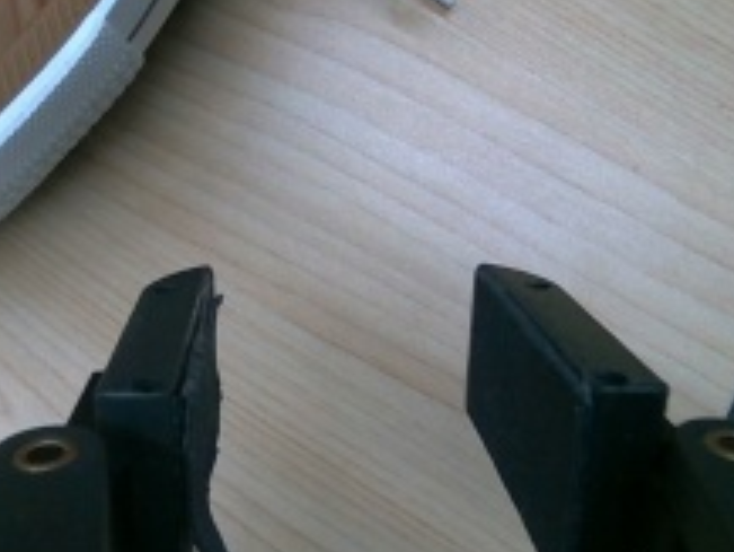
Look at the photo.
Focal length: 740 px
camera-nearest of the point at (465, 120) and the point at (35, 99) ... The point at (35, 99).
the point at (664, 262) depth ... 18.8 cm.
the point at (109, 82) z-depth ... 13.8 cm.
measured depth of the point at (1, 282) ... 16.8 cm.
camera range to the point at (461, 340) ... 17.8 cm.
the point at (546, 15) depth from viewpoint ... 19.9 cm.
